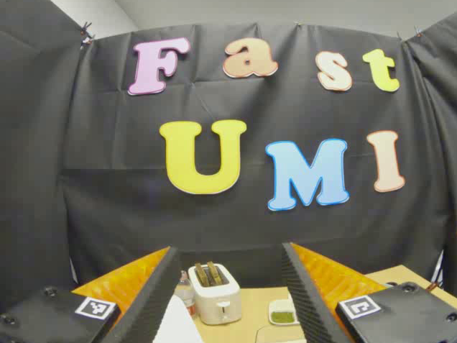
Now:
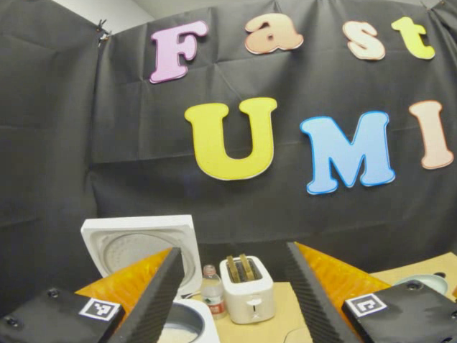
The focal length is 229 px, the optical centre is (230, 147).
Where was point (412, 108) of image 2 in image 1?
[370, 137]
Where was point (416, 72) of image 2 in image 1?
[378, 104]
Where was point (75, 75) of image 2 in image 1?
[56, 77]
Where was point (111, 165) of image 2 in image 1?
[82, 172]
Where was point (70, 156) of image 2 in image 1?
[43, 159]
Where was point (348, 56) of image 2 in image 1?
[316, 86]
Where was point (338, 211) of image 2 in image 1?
[295, 226]
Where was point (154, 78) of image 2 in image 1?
[132, 90]
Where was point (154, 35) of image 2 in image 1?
[137, 46]
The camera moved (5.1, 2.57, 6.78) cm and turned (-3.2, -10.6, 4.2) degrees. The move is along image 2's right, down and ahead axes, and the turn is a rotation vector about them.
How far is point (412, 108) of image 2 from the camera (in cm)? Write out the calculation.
Same point in image 1: (370, 137)
Lens distortion: too large to triangulate
Estimated depth ≈ 71.6 cm
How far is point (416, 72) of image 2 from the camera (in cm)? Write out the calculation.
Same point in image 1: (378, 104)
Lens distortion: too large to triangulate
Estimated depth ≈ 72.5 cm
